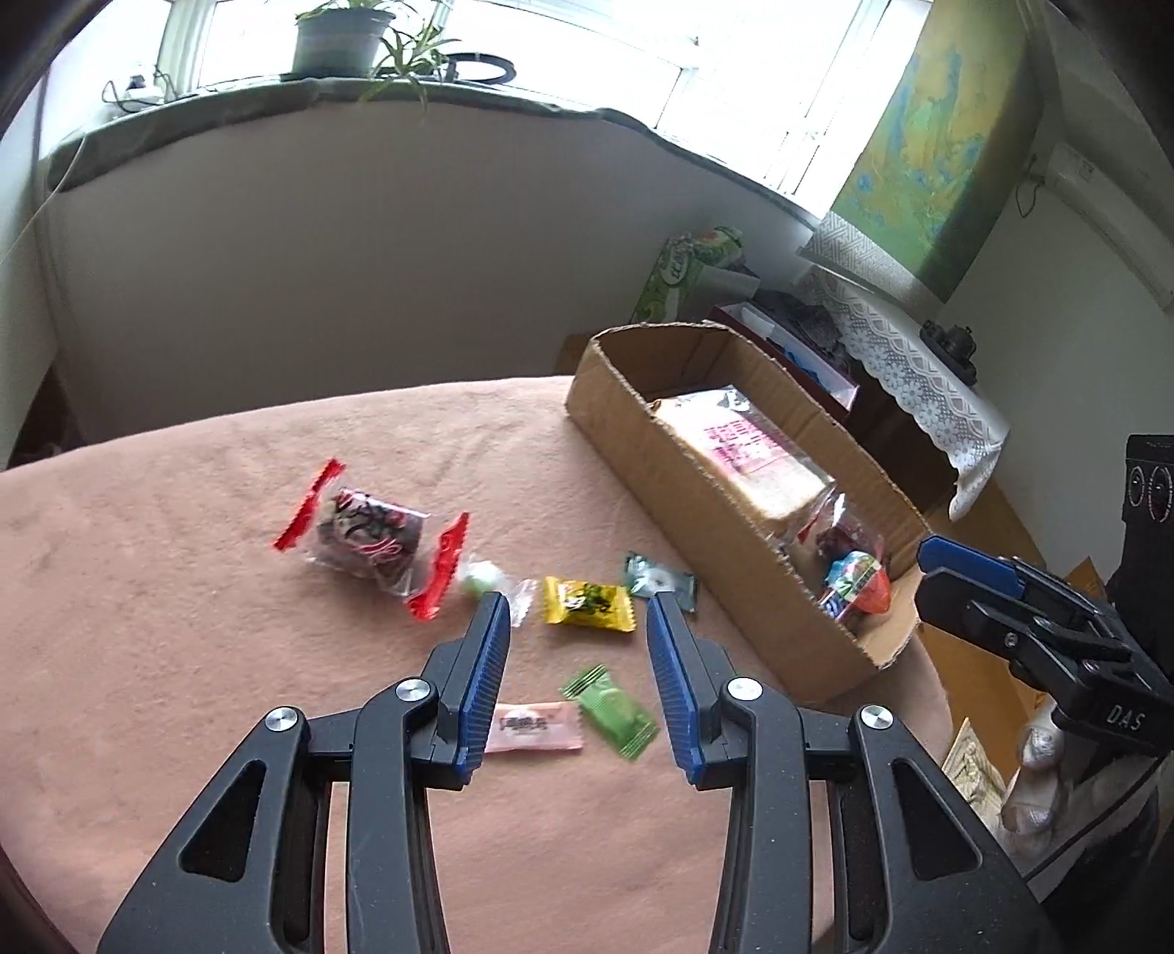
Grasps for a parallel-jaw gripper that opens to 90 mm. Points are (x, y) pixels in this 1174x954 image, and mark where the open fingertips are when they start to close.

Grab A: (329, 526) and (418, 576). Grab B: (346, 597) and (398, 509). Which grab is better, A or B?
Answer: B

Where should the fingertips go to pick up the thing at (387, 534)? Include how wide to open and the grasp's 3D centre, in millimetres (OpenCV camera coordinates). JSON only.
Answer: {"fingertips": [[347, 620], [432, 505]], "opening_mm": 75, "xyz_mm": [-86, 33, 196]}

